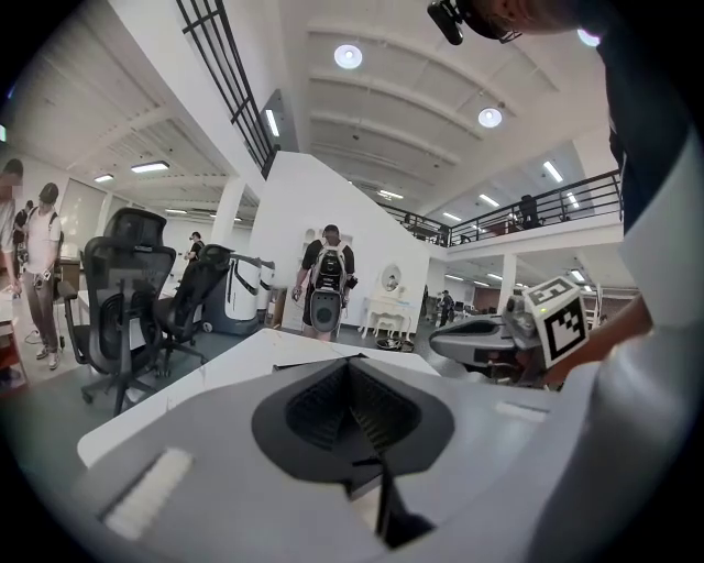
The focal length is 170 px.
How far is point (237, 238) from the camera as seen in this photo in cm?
446.1

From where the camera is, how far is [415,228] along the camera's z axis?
5367 millimetres

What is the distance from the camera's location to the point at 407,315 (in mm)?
3468

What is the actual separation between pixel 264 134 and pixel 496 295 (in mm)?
9538

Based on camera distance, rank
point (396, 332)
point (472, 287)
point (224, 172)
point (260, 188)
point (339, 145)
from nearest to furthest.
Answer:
point (224, 172) → point (260, 188) → point (396, 332) → point (339, 145) → point (472, 287)

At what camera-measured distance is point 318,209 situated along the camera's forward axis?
3187 millimetres

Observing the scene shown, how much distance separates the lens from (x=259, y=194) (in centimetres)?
286.9

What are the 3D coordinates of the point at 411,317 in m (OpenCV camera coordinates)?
(1.432, 0.872, 3.526)

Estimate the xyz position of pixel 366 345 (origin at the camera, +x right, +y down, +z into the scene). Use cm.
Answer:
(31.7, 113.6, 266.1)

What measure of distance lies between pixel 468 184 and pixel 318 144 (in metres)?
5.56

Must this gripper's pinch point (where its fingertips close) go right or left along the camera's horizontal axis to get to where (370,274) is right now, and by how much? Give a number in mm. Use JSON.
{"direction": "right", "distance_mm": 456}

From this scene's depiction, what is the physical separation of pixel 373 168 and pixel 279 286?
6.12m

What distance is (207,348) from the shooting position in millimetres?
1391

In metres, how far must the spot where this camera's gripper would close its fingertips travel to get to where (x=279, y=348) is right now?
0.53

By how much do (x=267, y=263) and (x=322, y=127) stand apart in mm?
5147

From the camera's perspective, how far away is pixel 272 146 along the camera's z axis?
298.5 cm

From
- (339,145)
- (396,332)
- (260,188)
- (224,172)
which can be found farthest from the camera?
(339,145)

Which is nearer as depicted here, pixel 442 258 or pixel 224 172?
pixel 224 172

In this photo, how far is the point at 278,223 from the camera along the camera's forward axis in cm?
303.2

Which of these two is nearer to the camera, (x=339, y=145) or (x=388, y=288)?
(x=388, y=288)

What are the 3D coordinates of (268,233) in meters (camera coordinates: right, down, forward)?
(-1.535, -0.872, 2.994)

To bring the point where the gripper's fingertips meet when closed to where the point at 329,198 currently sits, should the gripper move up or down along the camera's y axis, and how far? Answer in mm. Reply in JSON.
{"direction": "up", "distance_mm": 1716}

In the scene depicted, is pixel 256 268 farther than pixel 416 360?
Yes

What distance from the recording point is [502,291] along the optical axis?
2993 millimetres

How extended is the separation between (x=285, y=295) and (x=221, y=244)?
129.9cm

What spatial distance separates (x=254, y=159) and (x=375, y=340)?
14.046 ft

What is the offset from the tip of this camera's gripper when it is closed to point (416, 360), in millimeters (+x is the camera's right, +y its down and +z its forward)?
(294, 308, 549)
